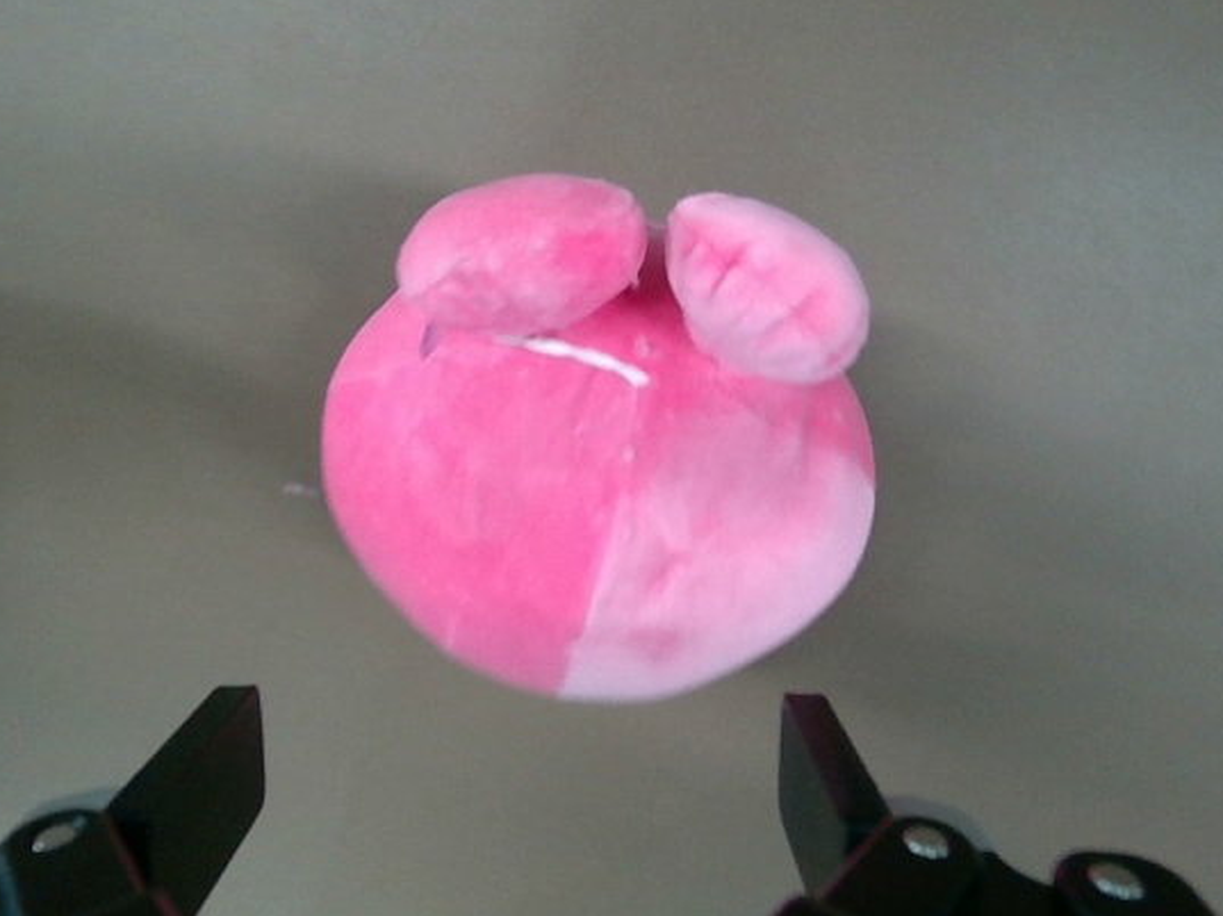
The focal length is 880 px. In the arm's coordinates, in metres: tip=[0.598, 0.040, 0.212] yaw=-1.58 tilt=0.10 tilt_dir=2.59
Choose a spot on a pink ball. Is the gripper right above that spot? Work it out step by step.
Pink ball: at (595, 470)
Spot straight below the gripper: (560, 554)
Error right in the image ≈ 0.011 m
Error up in the image ≈ 0.024 m
Image right, in the arm's axes = (cos(yaw), sin(yaw)) = (cos(-1.58), sin(-1.58)) = (-0.009, -1.000)
Image up, in the arm's axes = (-sin(yaw), cos(yaw)) = (1.000, -0.009)
Move = error right × image right + error up × image up = 0.011 × (-0.009, -1.000) + 0.024 × (1.000, -0.009) = (0.024, -0.011) m
Target = tip + move = (0.598, 0.040) + (0.024, -0.011) = (0.622, 0.029) m
Distance to move = √(0.024² + (-0.011)²) = 0.026 m
Lined up (within 0.02 m)? 0.026 ≥ 0.02, so no
